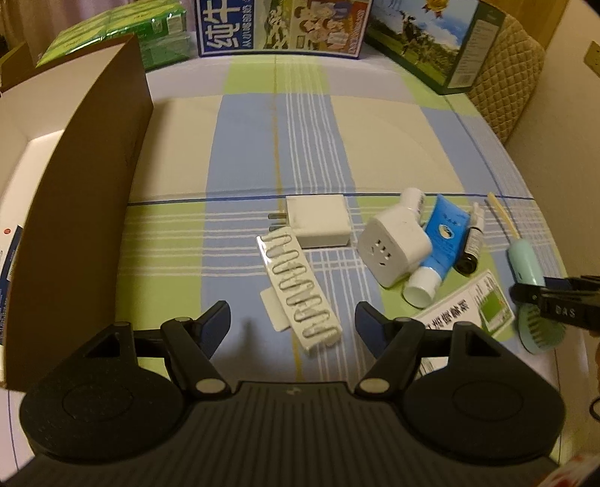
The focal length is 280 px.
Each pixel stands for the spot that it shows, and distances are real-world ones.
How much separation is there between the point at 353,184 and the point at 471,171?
185mm

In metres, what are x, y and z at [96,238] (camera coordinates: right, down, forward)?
(-0.151, 0.002, 0.173)

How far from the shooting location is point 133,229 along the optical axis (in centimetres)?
22.7

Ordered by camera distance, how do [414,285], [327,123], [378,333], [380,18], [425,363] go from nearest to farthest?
[378,333], [425,363], [414,285], [327,123], [380,18]

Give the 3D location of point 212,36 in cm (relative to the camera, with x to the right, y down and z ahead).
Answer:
(-13.4, -32.2, 35.0)

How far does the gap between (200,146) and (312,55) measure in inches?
11.06

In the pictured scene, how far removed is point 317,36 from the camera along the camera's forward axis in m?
0.374

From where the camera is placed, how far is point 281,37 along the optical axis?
0.371m

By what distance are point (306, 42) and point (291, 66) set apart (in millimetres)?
63

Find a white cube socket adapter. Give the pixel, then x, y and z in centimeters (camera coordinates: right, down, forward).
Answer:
[394,247], at (6.9, 0.8, 18.7)

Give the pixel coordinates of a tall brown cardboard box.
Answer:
[86,210]

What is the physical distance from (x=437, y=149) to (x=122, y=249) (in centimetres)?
38.1

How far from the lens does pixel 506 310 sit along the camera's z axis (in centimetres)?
18.8

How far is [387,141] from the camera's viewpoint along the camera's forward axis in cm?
31.6

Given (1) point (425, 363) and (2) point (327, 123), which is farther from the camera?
(2) point (327, 123)

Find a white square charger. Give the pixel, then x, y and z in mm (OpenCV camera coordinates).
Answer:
(319, 221), at (19, -12, 222)

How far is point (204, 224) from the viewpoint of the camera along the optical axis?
237 mm

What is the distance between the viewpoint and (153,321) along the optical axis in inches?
7.53

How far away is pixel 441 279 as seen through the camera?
0.208 m
